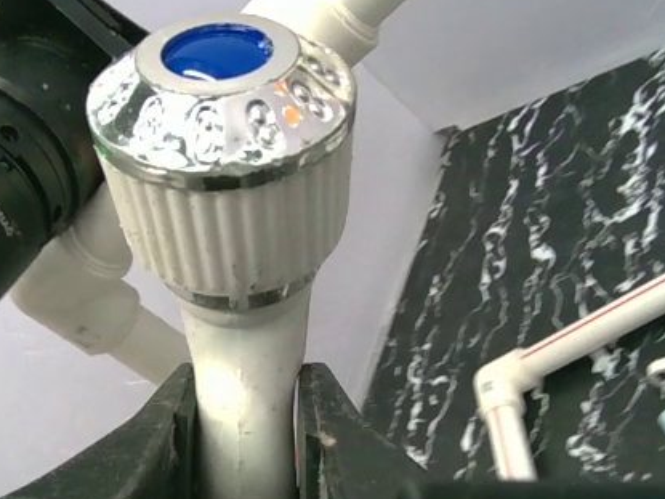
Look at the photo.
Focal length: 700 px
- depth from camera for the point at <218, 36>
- 10.3 cm.
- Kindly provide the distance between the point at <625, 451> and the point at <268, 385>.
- 43.1 cm.
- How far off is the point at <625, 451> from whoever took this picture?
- 47.6 cm.
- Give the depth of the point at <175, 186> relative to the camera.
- 8.9 cm.
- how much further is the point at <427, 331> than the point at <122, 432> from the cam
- 60.8 cm.
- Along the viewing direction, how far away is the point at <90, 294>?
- 25.3 cm.
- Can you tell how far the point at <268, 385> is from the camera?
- 11.7 cm.
